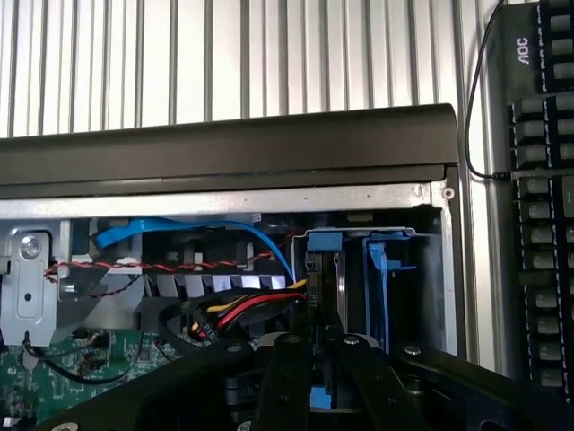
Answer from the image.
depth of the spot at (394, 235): 0.193 m
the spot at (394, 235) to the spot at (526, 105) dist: 0.184 m
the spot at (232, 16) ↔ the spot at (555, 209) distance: 0.353 m
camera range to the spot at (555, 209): 0.269 m
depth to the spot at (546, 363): 0.264 m
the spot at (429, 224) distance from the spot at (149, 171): 0.140 m
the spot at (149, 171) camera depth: 0.177 m
